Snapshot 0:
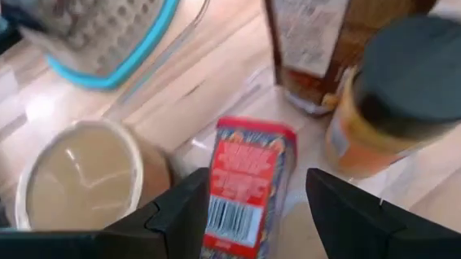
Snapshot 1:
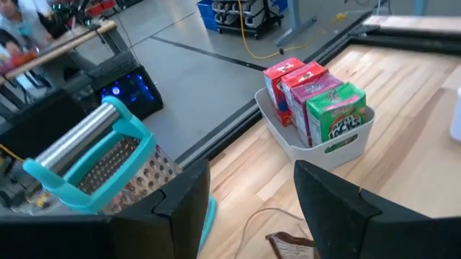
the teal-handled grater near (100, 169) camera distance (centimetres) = 29.9
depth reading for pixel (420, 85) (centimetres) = 47.4
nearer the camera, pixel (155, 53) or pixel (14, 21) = pixel (14, 21)
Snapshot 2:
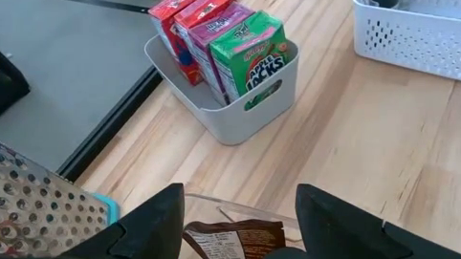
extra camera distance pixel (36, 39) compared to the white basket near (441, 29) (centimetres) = 222.1
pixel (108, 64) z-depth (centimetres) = 212.9
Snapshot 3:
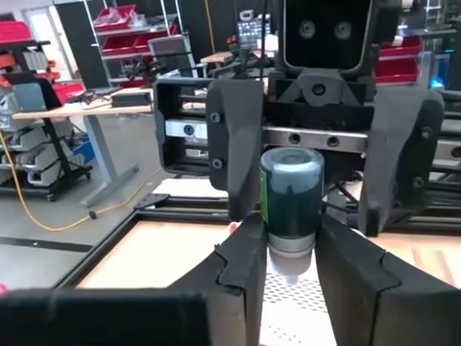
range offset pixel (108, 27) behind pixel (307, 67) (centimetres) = 489.2
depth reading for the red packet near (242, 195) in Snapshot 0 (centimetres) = 13.4
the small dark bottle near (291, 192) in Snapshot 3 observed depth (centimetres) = 8.9
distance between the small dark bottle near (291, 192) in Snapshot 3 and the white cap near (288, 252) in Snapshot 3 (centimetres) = 2.0
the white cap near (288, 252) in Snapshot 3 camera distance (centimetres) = 9.4
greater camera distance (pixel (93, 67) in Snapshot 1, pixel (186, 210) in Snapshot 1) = pixel (93, 67) in Snapshot 1
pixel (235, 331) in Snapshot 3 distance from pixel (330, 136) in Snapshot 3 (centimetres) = 12.9
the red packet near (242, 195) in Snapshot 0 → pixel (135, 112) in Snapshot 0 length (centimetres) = 15.8
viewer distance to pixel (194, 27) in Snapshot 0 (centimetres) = 26.8
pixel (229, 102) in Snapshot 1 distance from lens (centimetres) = 220.0
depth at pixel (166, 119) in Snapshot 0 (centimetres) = 24.0
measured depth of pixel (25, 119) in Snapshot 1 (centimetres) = 185.7
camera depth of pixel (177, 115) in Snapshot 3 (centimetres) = 19.0
